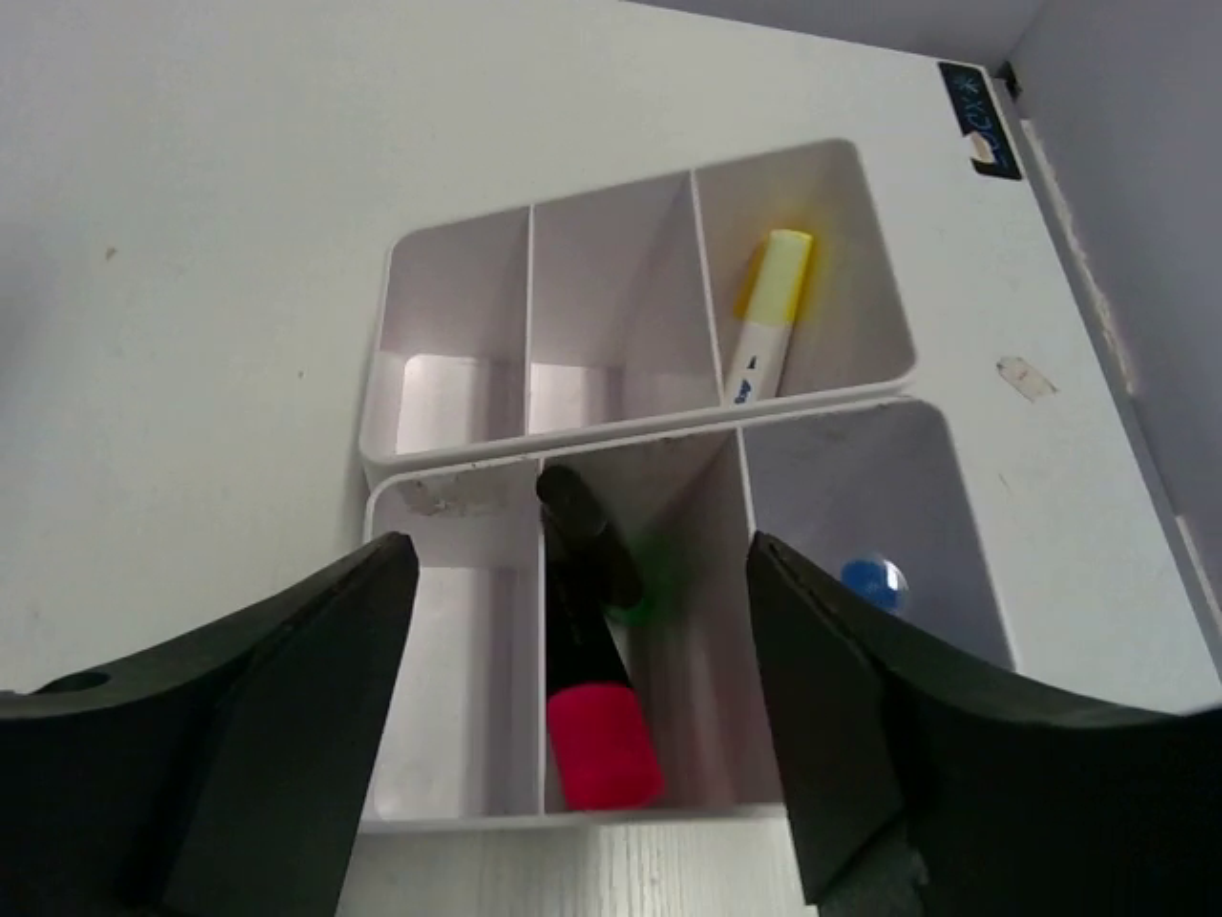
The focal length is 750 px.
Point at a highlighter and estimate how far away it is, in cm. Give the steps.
Position in the image: (757, 363)
Endpoints: (746, 312), (790, 324)
Apparent span = sqrt((790 - 746)^2 + (324 - 312)^2) = 46 px
Physical span ≈ 1.6 cm
Distance from the camera = focal length * physical span / apparent span = 750 * 1.6 / 46 = 26.1 cm
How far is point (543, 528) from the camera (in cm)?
20.9
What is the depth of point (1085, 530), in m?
0.350
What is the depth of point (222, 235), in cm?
33.2
